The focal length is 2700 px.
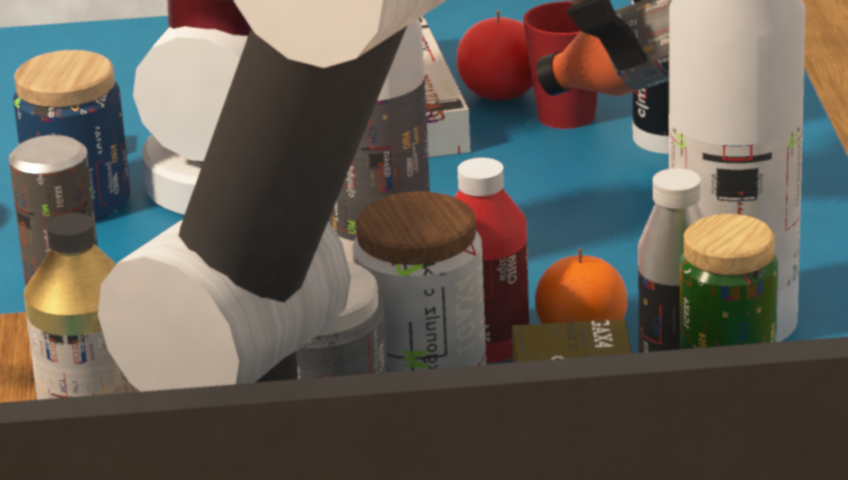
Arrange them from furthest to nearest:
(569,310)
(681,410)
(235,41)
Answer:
(235,41), (569,310), (681,410)

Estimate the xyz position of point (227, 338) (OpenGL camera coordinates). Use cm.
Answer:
(-10.6, -5.3, -145.9)

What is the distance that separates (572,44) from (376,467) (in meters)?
0.64

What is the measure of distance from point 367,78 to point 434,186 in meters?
0.68

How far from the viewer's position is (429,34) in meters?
2.21

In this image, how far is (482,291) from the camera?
175.6 centimetres

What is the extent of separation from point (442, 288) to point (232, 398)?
0.38 m

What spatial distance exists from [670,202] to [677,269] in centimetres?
4.4

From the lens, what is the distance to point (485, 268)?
179.0cm

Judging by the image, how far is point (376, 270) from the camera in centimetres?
171.8

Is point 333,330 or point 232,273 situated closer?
point 232,273

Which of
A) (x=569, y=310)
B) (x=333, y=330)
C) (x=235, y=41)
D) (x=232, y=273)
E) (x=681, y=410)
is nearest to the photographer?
(x=681, y=410)

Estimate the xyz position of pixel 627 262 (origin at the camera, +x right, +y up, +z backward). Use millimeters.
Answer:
(146, -16, -1939)

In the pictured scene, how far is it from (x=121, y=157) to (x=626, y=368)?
751 mm

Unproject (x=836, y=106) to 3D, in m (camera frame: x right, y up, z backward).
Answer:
(0.576, 0.186, -3.767)

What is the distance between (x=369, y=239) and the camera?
1717 mm

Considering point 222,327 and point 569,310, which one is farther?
point 569,310

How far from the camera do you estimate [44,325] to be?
1701 millimetres

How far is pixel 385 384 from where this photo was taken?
1361mm

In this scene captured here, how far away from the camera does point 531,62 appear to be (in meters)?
2.12

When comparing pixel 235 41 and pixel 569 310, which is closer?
pixel 569 310

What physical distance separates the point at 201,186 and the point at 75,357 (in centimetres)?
28.8

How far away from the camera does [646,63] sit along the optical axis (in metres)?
1.90
